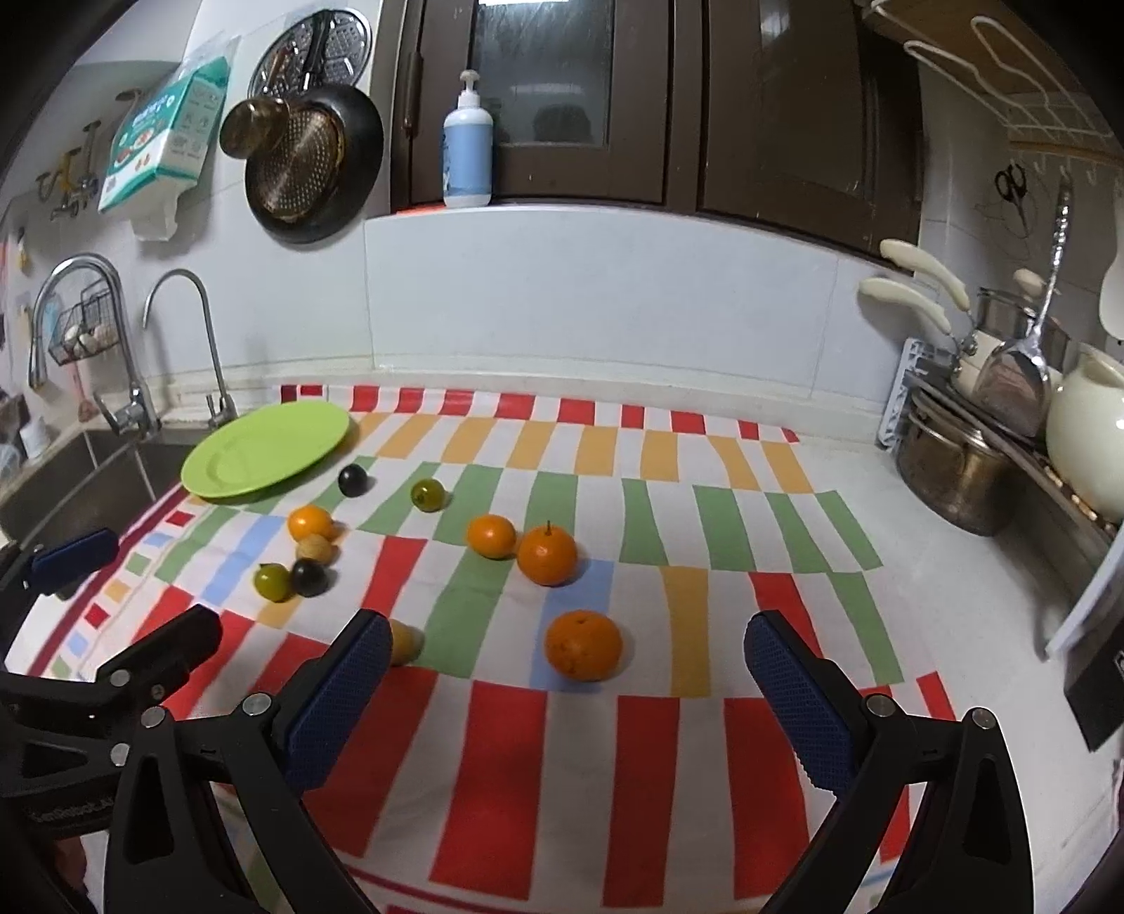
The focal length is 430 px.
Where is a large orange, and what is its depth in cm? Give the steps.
Location: (583, 645)
Opposite edges: (546, 632), (620, 657)
Span in the image = sqrt((620 - 546)^2 + (657 - 632)^2) = 78 px
Physical span: about 4.1 cm
Distance = focal length * physical span / span in the image = 430 * 4.1 / 78 = 22.6 cm
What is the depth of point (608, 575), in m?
0.29
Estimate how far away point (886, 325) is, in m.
0.43
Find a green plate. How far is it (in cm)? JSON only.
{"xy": [275, 442], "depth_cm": 42.5}
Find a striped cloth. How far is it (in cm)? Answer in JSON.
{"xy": [489, 782], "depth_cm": 16.8}
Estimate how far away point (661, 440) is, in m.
0.47
